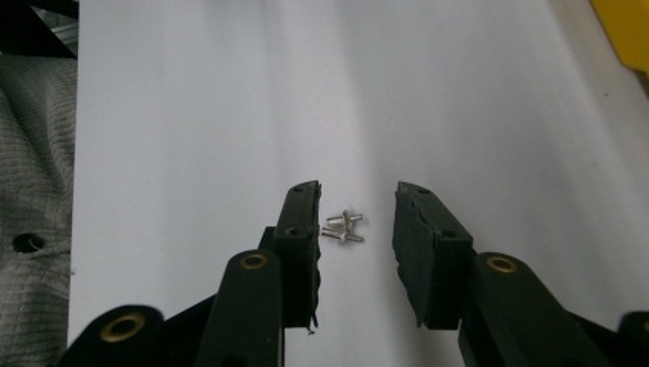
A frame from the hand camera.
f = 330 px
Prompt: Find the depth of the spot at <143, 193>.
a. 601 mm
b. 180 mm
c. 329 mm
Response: b

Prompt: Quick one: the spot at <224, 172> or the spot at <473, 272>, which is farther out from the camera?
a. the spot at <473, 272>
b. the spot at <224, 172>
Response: b

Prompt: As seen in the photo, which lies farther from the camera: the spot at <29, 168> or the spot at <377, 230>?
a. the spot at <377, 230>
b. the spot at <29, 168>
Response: b

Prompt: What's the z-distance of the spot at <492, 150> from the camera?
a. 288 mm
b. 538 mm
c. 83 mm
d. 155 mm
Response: d

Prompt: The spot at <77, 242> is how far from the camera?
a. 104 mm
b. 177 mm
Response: b

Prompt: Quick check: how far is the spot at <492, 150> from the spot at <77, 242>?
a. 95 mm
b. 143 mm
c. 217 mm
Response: c

